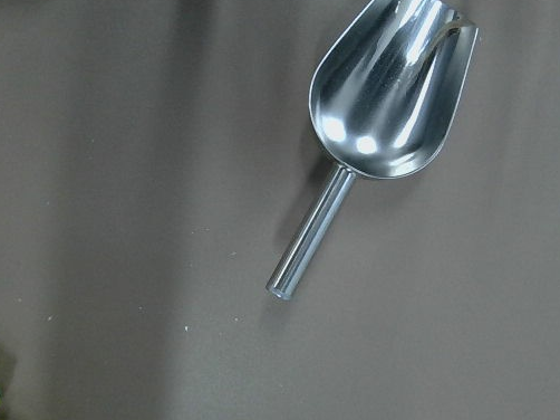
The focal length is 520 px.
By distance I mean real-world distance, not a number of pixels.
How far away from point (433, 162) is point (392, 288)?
0.100 meters

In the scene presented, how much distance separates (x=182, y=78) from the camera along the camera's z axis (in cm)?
37.3

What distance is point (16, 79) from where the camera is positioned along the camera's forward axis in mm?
370

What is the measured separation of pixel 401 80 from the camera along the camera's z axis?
350 millimetres

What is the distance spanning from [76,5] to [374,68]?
8.27 inches

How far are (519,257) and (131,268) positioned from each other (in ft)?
0.961

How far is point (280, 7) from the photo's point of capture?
0.371m

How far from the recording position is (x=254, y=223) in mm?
381

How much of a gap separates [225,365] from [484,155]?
25.1cm

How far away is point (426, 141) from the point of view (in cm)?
34.5

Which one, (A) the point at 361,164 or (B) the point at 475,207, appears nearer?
(A) the point at 361,164

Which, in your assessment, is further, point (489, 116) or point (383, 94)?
point (489, 116)

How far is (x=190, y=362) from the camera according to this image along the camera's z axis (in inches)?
15.22

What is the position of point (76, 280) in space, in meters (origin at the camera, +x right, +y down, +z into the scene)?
(-0.147, 0.051, 0.380)

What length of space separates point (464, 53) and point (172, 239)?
0.800ft

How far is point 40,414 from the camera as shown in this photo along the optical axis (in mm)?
386

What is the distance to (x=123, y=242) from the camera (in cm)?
37.9

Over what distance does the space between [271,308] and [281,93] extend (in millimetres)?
159

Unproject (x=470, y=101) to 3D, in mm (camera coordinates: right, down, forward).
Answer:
(142, -81, 380)

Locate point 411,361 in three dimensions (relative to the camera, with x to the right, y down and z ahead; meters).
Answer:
(0.101, 0.117, 0.391)

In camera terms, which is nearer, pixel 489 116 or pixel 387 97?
pixel 387 97
